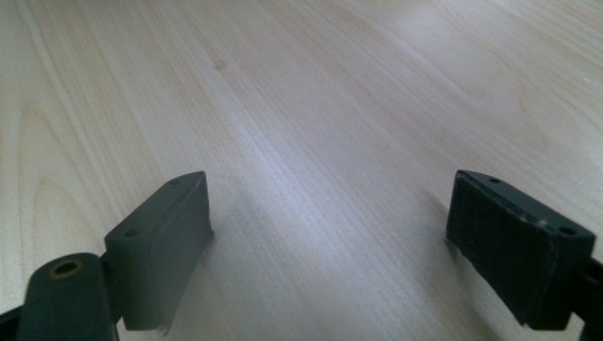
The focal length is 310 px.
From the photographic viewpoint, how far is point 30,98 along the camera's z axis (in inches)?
5.27

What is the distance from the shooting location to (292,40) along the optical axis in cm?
14.8

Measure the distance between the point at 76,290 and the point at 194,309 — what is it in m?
0.046

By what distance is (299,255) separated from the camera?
9.8 centimetres

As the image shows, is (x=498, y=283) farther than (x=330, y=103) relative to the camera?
No

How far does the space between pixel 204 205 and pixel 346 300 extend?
1.97 inches

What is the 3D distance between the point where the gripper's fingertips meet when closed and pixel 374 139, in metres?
0.027

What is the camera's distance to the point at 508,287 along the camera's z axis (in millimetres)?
65

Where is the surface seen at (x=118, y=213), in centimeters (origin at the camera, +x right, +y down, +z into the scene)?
(-6.3, 1.5, 10.6)

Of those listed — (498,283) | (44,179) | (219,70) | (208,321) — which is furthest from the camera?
(219,70)

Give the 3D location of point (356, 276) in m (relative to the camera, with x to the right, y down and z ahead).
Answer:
(0.017, 0.032, 0.094)

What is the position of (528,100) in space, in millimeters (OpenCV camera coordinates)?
(94, -29, 127)

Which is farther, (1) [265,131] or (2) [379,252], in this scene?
(1) [265,131]

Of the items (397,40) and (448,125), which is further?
(397,40)

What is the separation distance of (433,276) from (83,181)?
0.125m

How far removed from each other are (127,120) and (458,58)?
0.481 ft

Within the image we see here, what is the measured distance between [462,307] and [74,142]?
0.491 feet

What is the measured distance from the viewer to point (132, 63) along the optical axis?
14.2 cm

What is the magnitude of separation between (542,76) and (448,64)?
0.040 m

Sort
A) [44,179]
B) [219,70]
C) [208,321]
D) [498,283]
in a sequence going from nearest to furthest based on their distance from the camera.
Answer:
[498,283] → [208,321] → [44,179] → [219,70]

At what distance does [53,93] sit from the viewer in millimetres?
135

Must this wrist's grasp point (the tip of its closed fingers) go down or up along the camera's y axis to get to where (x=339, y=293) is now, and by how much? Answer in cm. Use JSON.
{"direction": "down", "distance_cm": 3.0}

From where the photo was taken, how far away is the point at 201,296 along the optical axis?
9.2 centimetres

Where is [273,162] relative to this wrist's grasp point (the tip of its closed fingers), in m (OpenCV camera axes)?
(-0.019, -0.009, 0.002)

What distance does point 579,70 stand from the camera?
0.135 meters

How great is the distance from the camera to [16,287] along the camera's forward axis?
0.092 meters

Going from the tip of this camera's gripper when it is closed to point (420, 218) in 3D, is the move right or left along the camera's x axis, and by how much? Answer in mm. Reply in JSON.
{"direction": "right", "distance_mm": 31}
